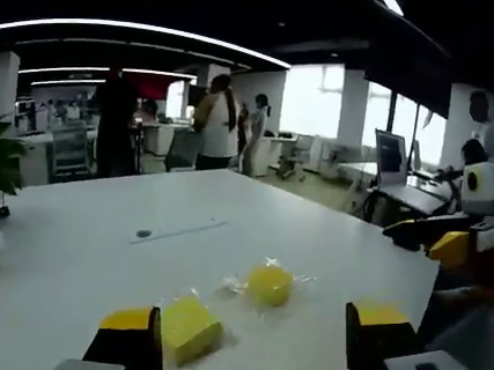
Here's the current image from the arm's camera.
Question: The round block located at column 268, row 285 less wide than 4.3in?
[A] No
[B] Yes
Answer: B

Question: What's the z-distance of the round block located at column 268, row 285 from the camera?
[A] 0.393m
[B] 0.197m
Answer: A

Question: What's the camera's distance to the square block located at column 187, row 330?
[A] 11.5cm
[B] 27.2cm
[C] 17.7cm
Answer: B

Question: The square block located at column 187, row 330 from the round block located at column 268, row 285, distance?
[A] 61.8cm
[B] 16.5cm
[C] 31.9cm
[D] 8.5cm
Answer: B

